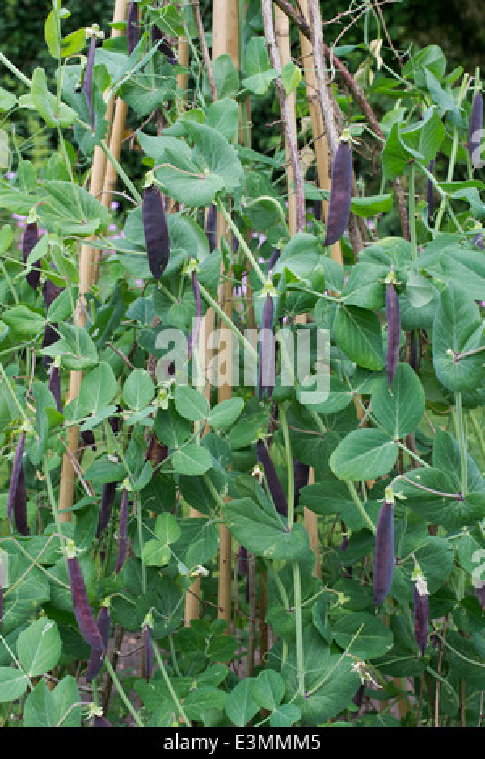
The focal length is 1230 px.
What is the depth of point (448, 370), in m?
0.847
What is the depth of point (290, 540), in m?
0.885
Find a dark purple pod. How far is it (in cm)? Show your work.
Location: (267, 351)
Endpoints: (261, 399), (267, 293)
Apparent span = sqrt((267 - 261)**2 + (399 - 293)**2) = 106 px
Real span ~ 7.2 cm
Distance from the camera = focal length * real span / apparent span = 1230 * 7.2 / 106 = 83.5 cm
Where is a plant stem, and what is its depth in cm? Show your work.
Location: (293, 566)
Endpoints: (283, 404), (303, 695)
Apparent span = sqrt((303 - 283)**2 + (695 - 404)**2) = 292 px
Real span ~ 20.9 cm
Distance from the camera = focal length * real span / apparent span = 1230 * 20.9 / 292 = 88.0 cm
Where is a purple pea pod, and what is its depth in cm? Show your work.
Location: (383, 551)
Endpoints: (379, 604), (388, 491)
Apparent span = sqrt((388 - 379)**2 + (604 - 491)**2) = 113 px
Real span ~ 7.6 cm
Distance from the camera = focal length * real span / apparent span = 1230 * 7.6 / 113 = 82.7 cm
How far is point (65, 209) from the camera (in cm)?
91.9
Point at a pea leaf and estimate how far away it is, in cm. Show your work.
Location: (398, 402)
Endpoints: (395, 438), (403, 364)
Apparent span = sqrt((403 - 395)**2 + (438 - 364)**2) = 74 px
Real span ~ 5.3 cm
Distance from the camera = focal length * real span / apparent span = 1230 * 5.3 / 74 = 88.1 cm
